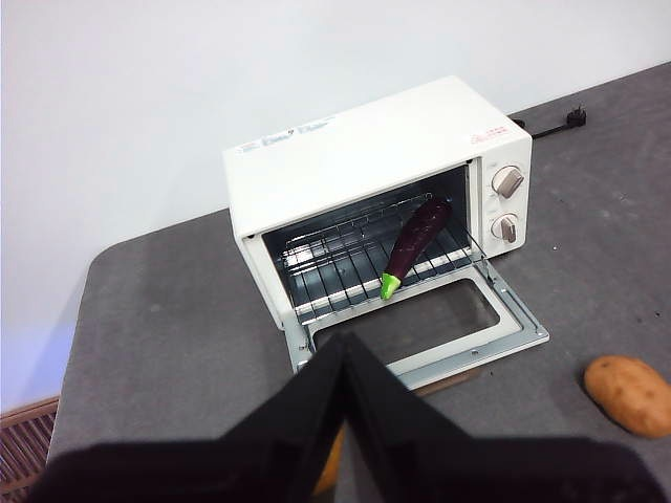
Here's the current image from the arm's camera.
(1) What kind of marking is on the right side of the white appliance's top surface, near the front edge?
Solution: A small red printed label
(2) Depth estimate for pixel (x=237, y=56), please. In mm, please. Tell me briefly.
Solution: Its depth is about 779 mm.
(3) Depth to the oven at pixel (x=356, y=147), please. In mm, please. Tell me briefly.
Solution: Its depth is about 604 mm.
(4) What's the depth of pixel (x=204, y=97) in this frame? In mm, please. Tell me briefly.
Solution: 807 mm.
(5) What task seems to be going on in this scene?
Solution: A robot or gripper seems to be putting food into a toaster oven or taking it out.
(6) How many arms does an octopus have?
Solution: Eight
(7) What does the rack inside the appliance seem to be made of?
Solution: Metal wire
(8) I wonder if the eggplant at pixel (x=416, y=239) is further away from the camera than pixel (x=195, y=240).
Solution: nope
